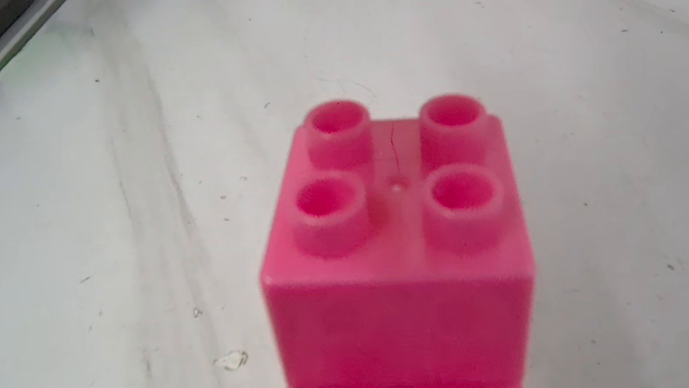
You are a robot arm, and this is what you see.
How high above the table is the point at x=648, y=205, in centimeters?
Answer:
Its height is 0.0 cm.
